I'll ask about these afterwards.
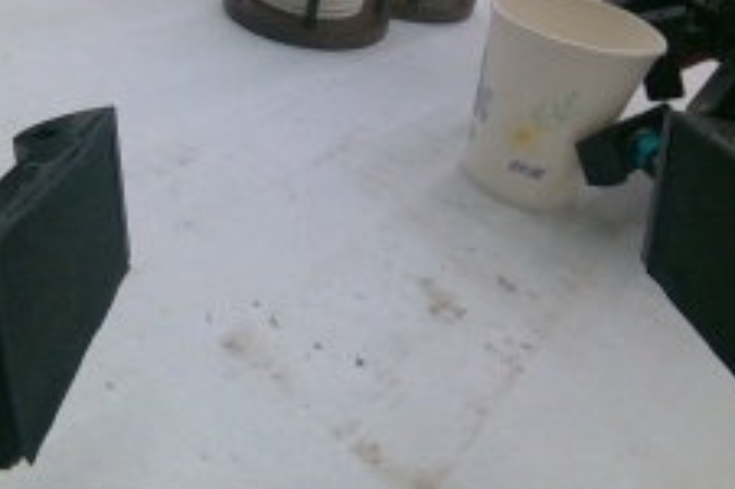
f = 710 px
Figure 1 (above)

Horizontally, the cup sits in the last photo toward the right.
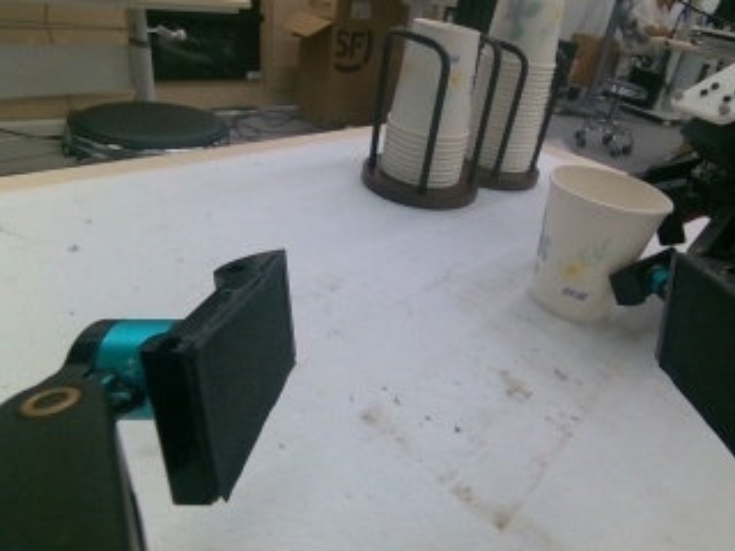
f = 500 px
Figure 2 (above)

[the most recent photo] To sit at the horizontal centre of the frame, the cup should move left.
